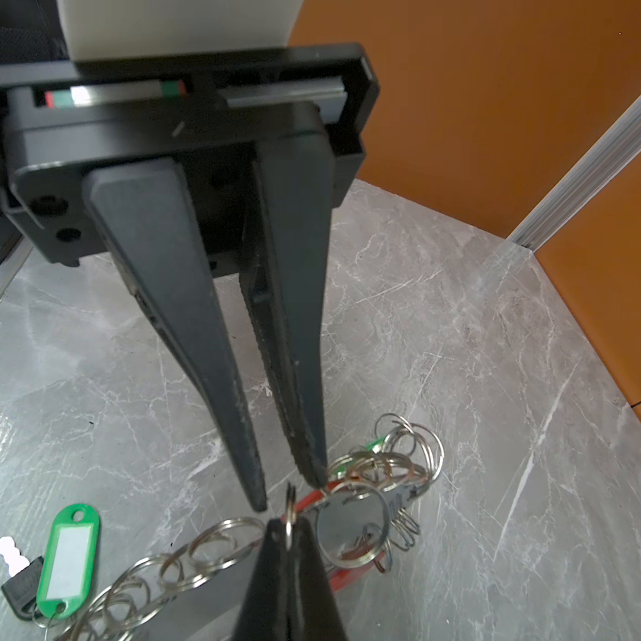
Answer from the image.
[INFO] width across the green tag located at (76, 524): 2.3 centimeters
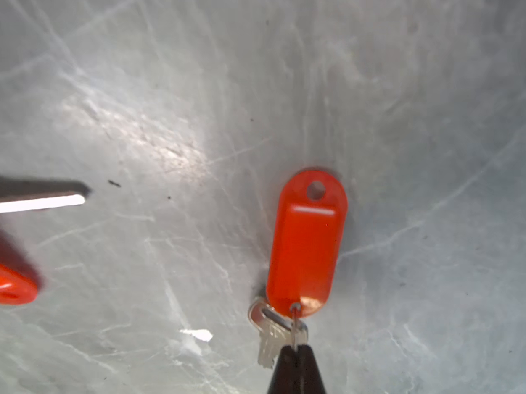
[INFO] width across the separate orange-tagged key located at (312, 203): 2.2 centimeters
